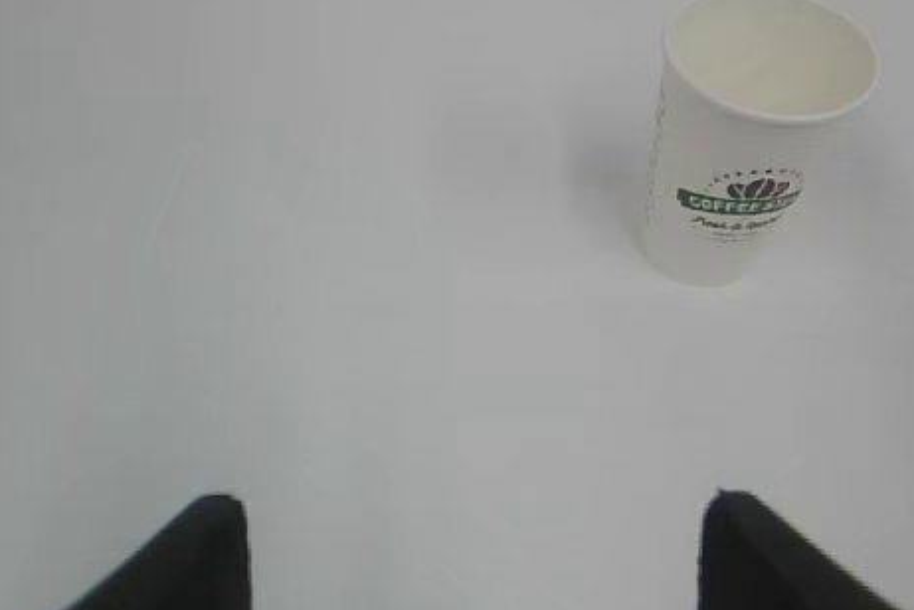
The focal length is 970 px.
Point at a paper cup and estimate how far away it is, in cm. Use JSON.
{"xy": [766, 66], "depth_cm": 44.4}
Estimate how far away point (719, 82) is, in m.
0.45
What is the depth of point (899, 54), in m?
0.59
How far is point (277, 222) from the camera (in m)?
0.48
